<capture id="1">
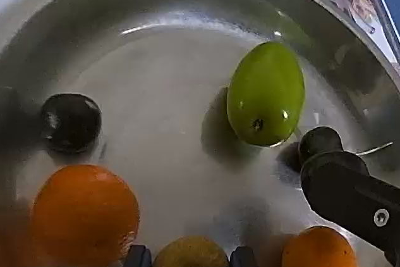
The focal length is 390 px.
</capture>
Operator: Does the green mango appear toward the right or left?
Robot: Right.
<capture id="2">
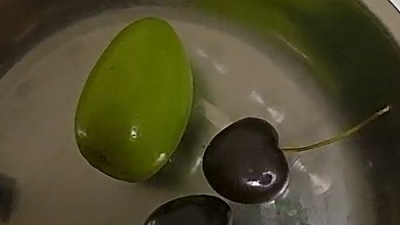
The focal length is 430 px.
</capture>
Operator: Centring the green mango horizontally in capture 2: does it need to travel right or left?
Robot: Right.
